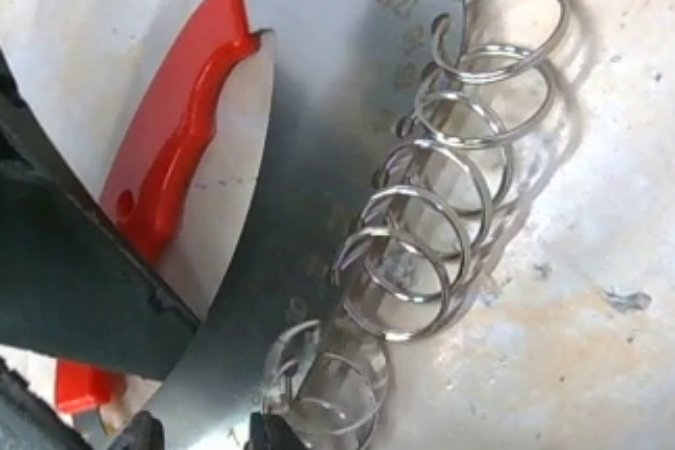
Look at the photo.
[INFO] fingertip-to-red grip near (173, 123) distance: 3 inches.
